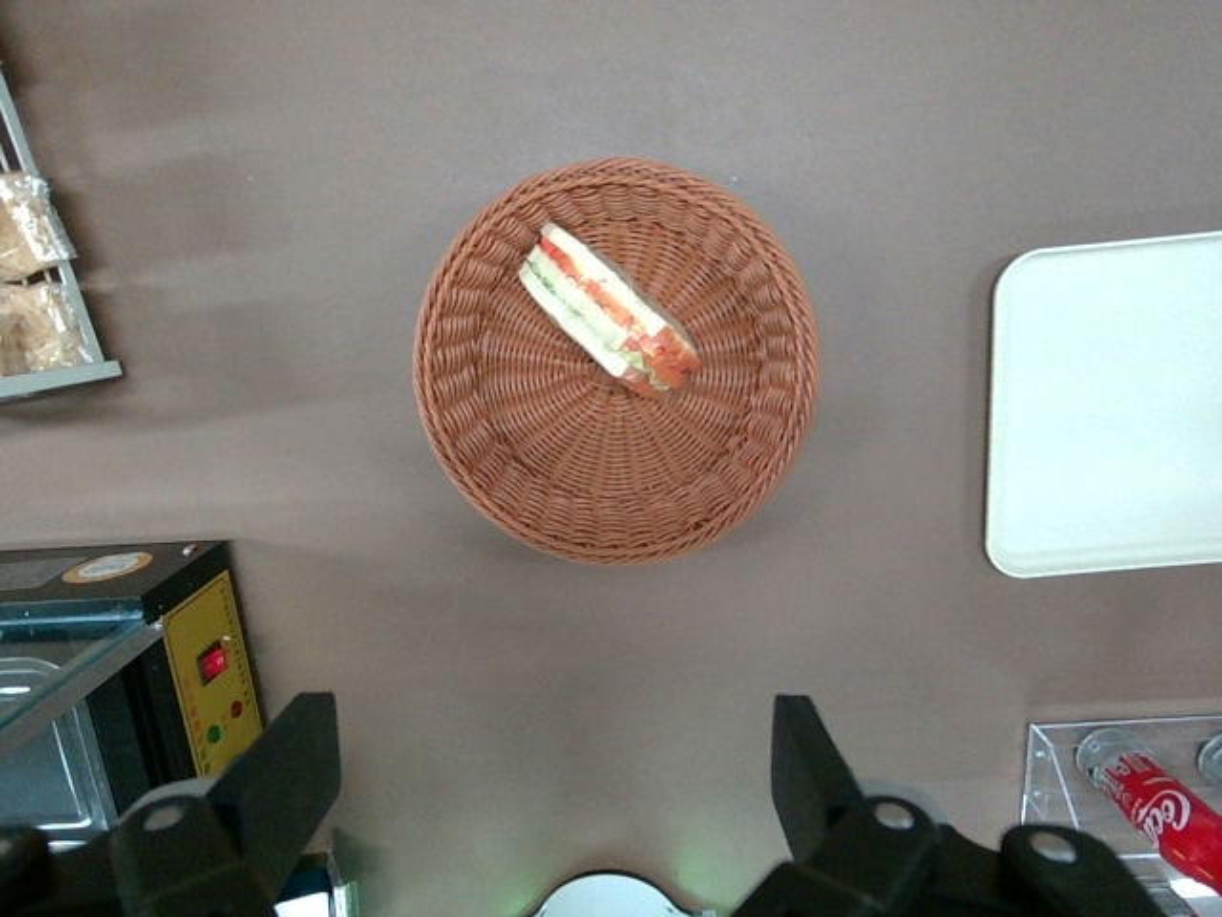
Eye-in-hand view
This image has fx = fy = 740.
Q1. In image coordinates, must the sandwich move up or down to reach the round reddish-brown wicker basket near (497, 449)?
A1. down

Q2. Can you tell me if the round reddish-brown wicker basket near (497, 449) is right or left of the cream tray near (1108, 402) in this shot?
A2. left

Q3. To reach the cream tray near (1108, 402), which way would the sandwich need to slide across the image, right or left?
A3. right

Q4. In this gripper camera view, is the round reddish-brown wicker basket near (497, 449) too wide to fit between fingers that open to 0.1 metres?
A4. yes

